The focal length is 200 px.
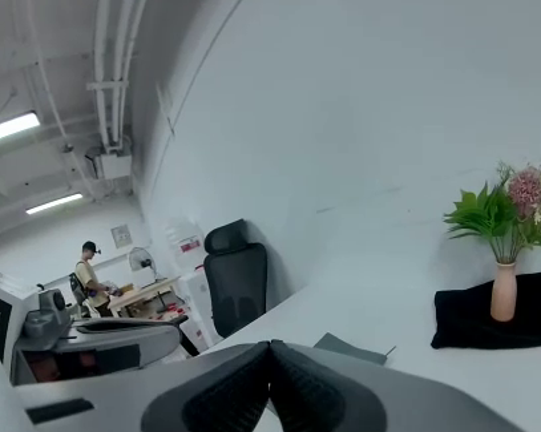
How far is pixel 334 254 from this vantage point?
71.0 centimetres

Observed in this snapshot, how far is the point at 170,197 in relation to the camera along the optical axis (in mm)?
2245

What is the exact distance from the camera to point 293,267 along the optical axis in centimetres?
90.2

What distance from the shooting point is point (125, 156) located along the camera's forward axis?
2.906 m

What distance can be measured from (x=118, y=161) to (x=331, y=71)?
3.615 m

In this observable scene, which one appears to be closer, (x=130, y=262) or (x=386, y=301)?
(x=386, y=301)

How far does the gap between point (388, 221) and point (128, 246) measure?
579.4cm

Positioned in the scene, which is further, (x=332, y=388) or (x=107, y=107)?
(x=107, y=107)

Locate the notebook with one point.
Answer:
(351, 352)

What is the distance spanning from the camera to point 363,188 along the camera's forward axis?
22.75 inches

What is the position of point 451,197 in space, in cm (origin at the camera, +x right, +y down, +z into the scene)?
(44.0, -5.9, 39.6)

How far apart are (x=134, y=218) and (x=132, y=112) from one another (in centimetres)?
306.0

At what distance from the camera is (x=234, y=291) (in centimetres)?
106.5

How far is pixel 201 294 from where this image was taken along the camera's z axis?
5.135 feet

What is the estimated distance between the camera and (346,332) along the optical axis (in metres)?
0.433

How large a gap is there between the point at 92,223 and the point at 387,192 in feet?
19.782

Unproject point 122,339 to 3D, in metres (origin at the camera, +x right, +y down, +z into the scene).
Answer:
(-0.121, 0.096, 0.123)

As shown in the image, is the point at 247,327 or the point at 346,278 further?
the point at 346,278
